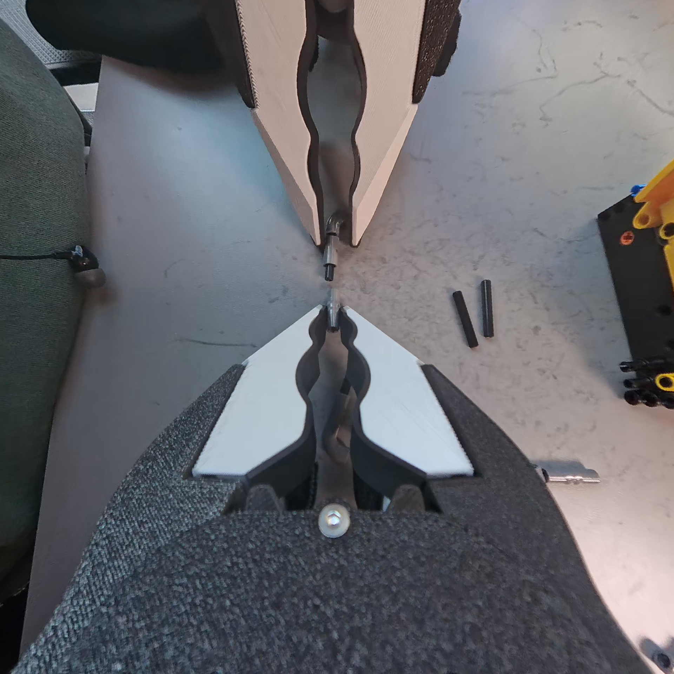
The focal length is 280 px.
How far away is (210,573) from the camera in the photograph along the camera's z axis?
0.045 m

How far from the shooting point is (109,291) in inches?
6.26

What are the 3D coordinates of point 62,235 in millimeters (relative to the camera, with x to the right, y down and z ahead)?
(-142, -53, 146)

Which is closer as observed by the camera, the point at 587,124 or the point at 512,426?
the point at 512,426

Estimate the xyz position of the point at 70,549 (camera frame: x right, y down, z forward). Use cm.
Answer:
(-13.2, 10.5, 14.0)

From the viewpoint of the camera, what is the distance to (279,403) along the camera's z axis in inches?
3.17

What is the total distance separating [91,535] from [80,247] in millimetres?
146

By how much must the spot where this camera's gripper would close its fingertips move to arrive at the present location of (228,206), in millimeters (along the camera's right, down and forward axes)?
(-64, -62, 13)

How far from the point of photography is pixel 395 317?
0.509ft

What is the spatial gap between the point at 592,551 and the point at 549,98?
0.251 meters

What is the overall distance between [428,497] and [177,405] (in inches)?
5.40

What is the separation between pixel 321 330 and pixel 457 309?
78mm

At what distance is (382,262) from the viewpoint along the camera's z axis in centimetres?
15.9

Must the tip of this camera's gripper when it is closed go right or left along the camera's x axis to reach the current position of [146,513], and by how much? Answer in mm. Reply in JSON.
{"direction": "left", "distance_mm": 38}

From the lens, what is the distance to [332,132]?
6.73 inches

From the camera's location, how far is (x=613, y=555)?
13.6cm

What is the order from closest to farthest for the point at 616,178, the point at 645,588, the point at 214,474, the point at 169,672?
the point at 169,672
the point at 214,474
the point at 645,588
the point at 616,178

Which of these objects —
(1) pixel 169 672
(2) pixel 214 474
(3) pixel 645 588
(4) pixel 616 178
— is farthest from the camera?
(4) pixel 616 178

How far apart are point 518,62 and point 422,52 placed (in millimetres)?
129

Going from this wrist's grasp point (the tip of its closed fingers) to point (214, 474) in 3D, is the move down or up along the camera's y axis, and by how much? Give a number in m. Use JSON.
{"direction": "down", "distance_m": 0.045}

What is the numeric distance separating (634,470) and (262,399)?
0.187m

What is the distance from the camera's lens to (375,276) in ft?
0.520

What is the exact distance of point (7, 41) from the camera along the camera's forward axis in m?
0.140

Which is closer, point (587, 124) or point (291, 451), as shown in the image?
point (291, 451)

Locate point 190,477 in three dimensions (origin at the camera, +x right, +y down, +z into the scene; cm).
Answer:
(-3.2, 3.1, 6.2)

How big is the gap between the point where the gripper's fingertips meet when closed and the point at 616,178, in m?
0.180
